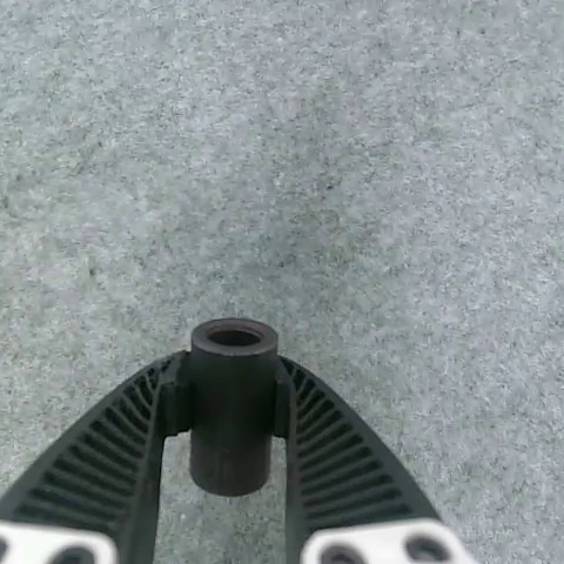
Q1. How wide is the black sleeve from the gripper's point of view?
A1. 2.0 cm

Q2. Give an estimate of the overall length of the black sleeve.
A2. 4.5 cm

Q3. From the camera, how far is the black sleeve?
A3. 12.5 cm

